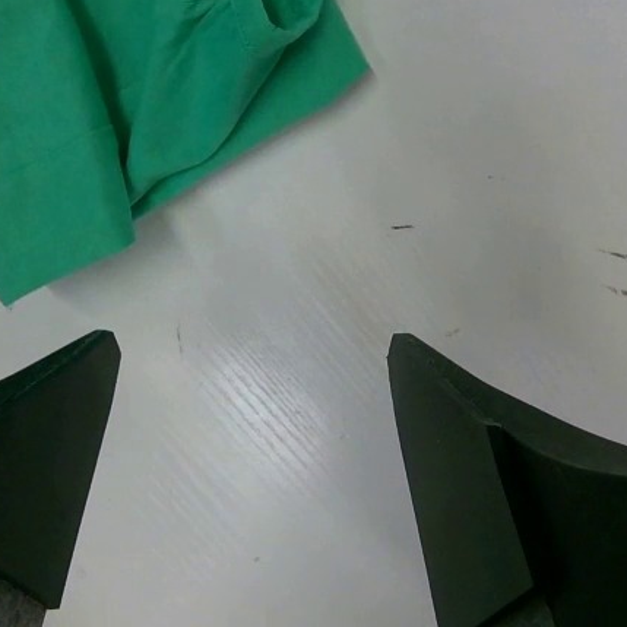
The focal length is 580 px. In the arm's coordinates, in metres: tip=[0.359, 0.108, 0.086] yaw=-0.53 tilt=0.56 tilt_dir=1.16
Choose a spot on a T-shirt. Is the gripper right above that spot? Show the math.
T-shirt: pixel (70, 72)
Where the gripper would land: (274, 263)
Gap right in the picture: about -0.065 m
Gap up in the picture: about 0.069 m
Picture right, in the arm's axes = (cos(yaw), sin(yaw)) = (cos(-0.53), sin(-0.53)) = (0.863, -0.506)
Picture up, in the arm's axes = (-sin(yaw), cos(yaw)) = (0.506, 0.863)
Move = gap right * picture right + gap up * picture up = -0.065 * (0.863, -0.506) + 0.069 * (0.506, 0.863) = (-0.021, 0.092) m
New position = tip + move = (0.359, 0.108) + (-0.021, 0.092) = (0.338, 0.200) m
Length of the move = sqrt((-0.021)^2 + 0.092^2) = 0.094 m
Lined up (within 0.02 m)? 0.094 >= 0.02, so no
